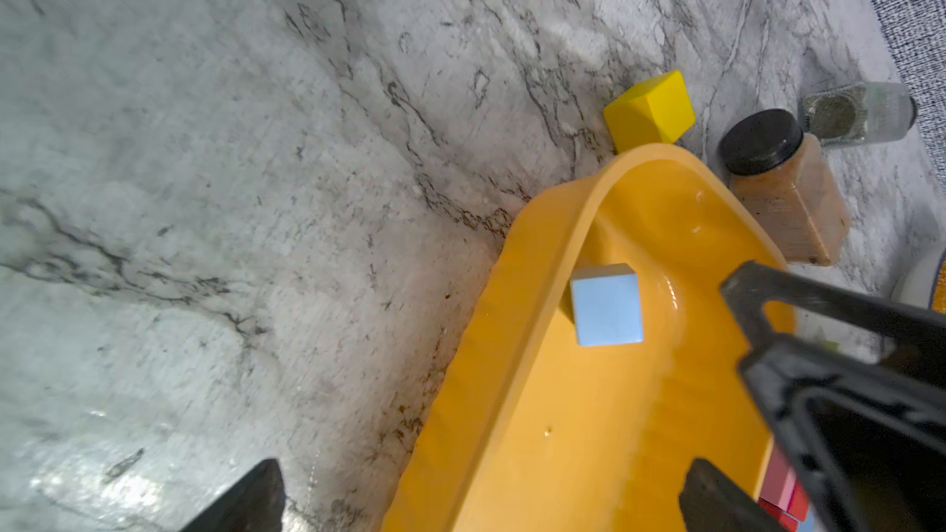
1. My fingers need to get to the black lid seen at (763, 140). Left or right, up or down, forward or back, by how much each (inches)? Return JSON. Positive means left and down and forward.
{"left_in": -7, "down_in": -1, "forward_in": 7}
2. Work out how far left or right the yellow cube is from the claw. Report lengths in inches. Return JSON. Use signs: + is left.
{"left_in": -3}
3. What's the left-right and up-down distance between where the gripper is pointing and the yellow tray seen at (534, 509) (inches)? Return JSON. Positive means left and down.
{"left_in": -1, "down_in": 5}
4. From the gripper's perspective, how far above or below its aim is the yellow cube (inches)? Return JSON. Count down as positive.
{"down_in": -2}
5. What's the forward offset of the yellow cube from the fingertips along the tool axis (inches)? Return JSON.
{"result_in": 6}
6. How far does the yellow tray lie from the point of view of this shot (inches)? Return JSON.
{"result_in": 8}
